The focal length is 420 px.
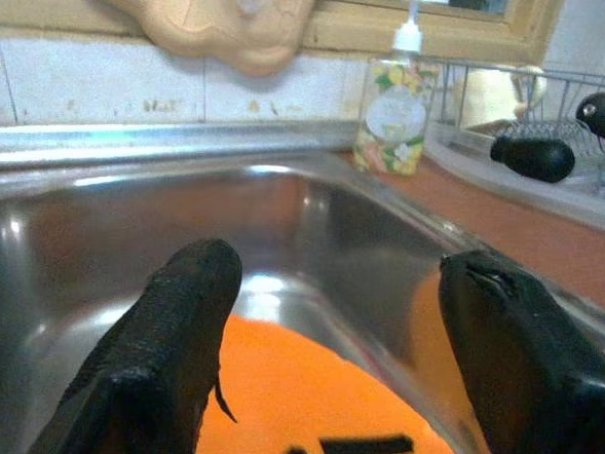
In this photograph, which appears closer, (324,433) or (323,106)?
(324,433)

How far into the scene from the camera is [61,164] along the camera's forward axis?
394 mm

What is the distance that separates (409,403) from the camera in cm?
35.4

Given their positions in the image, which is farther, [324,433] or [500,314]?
[324,433]

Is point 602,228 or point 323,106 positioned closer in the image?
point 602,228

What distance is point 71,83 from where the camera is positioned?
1.349 feet

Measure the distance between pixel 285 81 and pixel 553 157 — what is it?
0.306 meters

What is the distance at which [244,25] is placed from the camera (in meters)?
0.441

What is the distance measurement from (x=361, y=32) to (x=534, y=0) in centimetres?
33.7

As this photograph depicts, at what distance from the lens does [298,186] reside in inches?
17.01

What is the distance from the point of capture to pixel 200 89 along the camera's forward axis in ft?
1.529

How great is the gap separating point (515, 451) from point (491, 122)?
522 millimetres

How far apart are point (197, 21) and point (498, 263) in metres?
0.425

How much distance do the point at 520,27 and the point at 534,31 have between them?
2.3 centimetres

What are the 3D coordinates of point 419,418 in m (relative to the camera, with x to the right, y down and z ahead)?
(0.097, 0.160, 0.341)

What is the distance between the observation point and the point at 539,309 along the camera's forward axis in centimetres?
6.9

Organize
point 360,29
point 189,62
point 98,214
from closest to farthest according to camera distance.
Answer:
1. point 98,214
2. point 189,62
3. point 360,29

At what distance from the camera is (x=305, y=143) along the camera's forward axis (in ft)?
1.656

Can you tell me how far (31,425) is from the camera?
30.3 cm

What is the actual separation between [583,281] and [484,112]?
0.950ft

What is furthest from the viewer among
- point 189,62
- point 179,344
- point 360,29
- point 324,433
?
point 360,29

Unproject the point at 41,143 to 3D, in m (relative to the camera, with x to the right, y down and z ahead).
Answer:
(-0.252, -0.081, 0.399)

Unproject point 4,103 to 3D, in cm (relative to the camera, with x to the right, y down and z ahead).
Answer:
(-28.3, -11.8, 39.4)
